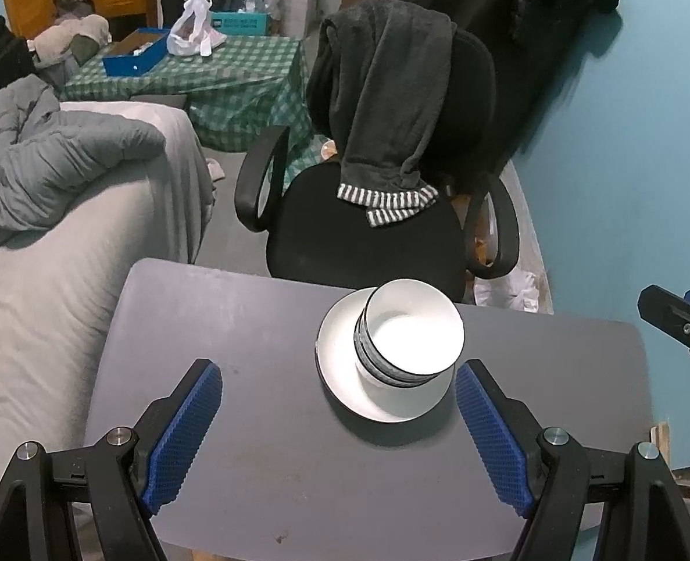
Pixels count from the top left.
Query: How far away from the viewer does the plate at (339, 340) sit? (in inches) A rough figure will do.
Result: Roughly 16 inches.
Query: Does the gap between the lens and the point at (185, 549) exceed 6.6 inches? Return a boolean.
Result: True
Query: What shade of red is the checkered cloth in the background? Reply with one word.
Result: Green
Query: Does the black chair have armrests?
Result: Yes, it does.
Query: Which is at less depth: the point at (228, 49) or the bed at (48, 282)?
Result: The bed at (48, 282).
Query: What depth does the camera see the chair at (368, 235) at? (in inches) A rough figure will do.
Result: Roughly 32 inches.
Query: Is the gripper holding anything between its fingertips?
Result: No, nothing is gripped.
